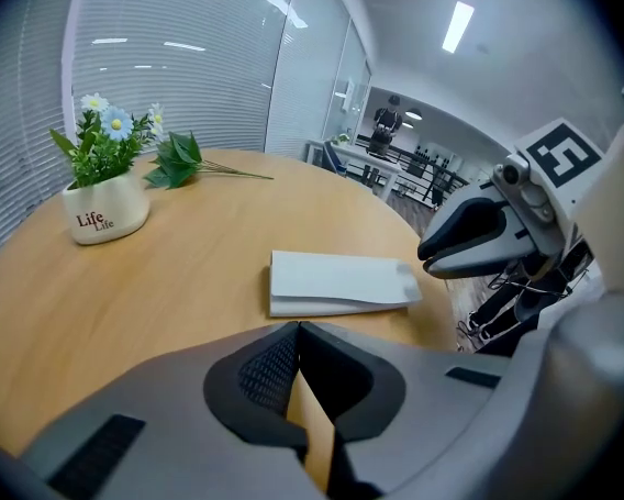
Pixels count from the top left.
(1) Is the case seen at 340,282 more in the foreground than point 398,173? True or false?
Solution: True.
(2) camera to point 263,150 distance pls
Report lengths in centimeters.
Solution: It's 109.3 cm away.
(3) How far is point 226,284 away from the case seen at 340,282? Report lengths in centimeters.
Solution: Looks like 11.4 cm.
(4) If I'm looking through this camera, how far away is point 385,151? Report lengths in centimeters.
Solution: Roughly 210.6 cm from the viewpoint.
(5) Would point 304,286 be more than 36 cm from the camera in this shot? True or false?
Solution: False.
